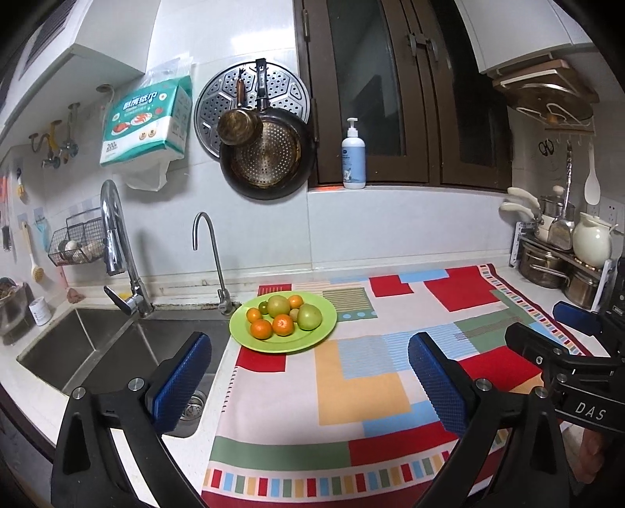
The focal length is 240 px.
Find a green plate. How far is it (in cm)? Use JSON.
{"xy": [300, 339], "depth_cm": 42.8}
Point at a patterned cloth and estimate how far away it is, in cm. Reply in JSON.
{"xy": [339, 420], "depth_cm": 26.8}
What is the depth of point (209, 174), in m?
0.544
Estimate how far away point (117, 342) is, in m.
0.447
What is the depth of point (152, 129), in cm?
38.7
